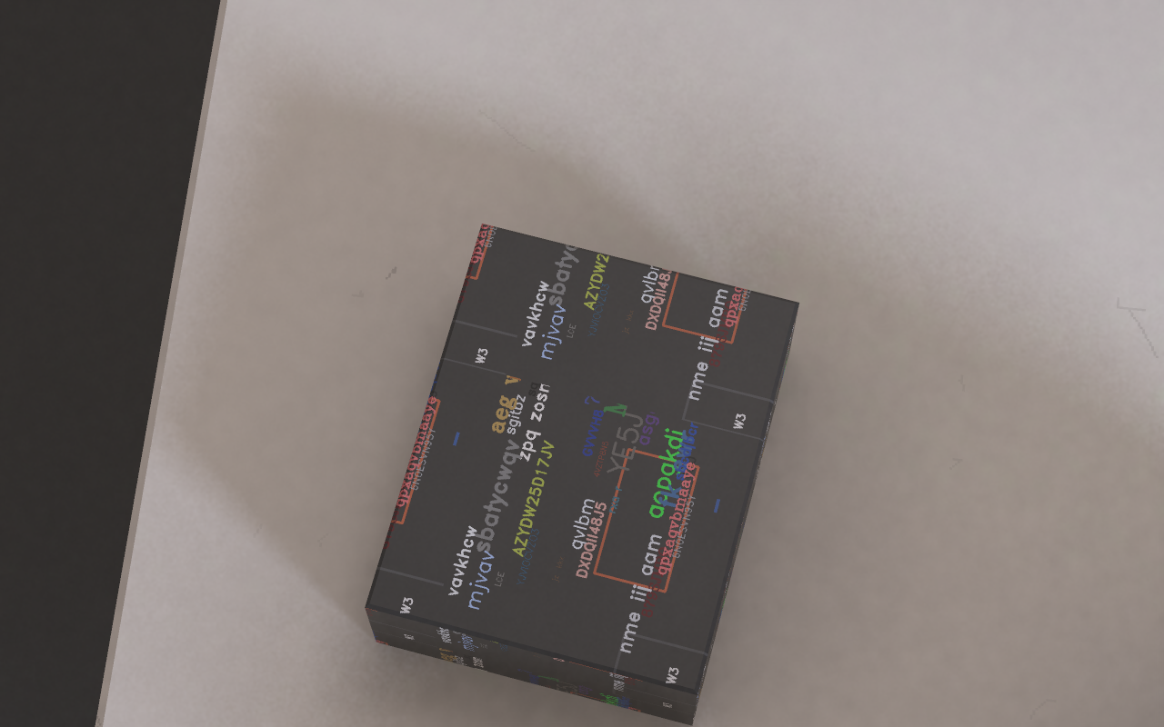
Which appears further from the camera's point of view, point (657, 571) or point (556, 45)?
point (556, 45)

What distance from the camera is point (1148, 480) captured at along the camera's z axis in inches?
22.19

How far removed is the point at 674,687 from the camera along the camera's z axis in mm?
519

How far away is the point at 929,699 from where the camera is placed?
0.549m

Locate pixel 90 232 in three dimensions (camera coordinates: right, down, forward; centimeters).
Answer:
(-29.2, -7.8, 160.6)

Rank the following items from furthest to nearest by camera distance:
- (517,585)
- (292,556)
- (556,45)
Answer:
(556,45), (292,556), (517,585)

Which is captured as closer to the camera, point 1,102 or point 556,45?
point 556,45

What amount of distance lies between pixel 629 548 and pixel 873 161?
114 millimetres

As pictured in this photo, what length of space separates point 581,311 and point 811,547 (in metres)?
0.070

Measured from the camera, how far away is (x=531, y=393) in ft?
1.767

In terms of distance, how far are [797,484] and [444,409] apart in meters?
0.079

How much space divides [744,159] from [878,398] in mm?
61

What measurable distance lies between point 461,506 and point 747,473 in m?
0.057

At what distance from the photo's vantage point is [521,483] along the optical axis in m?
0.532

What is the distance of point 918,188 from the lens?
0.586 metres

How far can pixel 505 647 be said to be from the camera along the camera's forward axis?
525 mm

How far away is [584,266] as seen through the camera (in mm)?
547

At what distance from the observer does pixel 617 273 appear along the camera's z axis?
54.7 centimetres

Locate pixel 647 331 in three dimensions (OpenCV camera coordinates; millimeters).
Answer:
(13, -6, 543)

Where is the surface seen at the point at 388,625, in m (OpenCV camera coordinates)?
(-0.038, 0.052, 0.534)

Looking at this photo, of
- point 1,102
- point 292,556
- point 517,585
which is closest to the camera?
point 517,585

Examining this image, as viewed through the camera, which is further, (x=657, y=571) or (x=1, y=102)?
(x=1, y=102)
